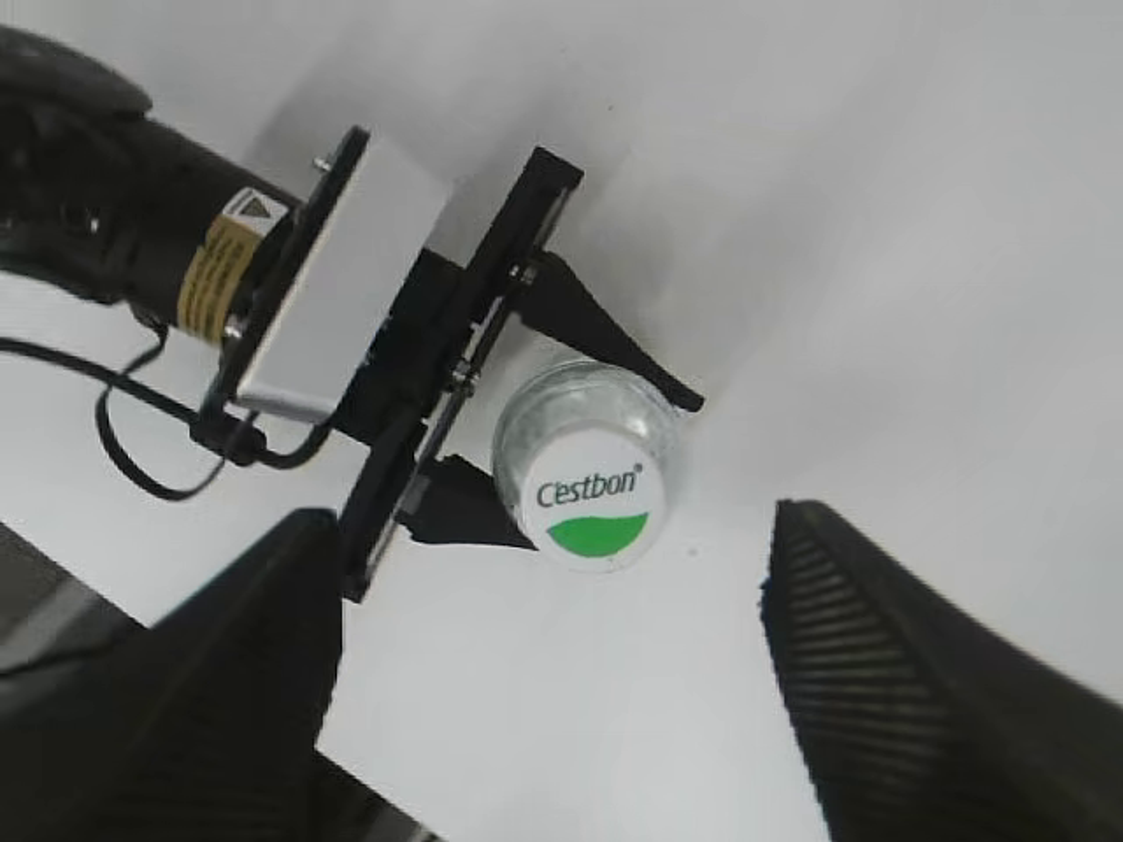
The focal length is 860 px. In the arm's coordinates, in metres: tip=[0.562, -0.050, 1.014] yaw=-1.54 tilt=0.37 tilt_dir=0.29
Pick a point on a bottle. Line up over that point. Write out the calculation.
Bottle: at (586, 437)
Going straight down, the gripper lands at: (584, 477)
Error right in the image ≈ 0.000 m
Error up in the image ≈ 0.009 m
Image right, in the arm's axes = (cos(yaw), sin(yaw)) = (cos(-1.54), sin(-1.54)) = (0.031, -1.000)
Image up, in the arm's axes = (-sin(yaw), cos(yaw)) = (1.000, 0.031)
Move = error right * image right + error up * image up = 0.000 * (0.031, -1.000) + 0.009 * (1.000, 0.031) = (0.009, 0.000) m
New position = tip + move = (0.562, -0.050) + (0.009, 0.000) = (0.571, -0.050) m
Length of the move = sqrt(0.009^2 + 0.000^2) = 0.009 m
Lined up already (within 0.02 m)? 0.009 < 0.02, so yes
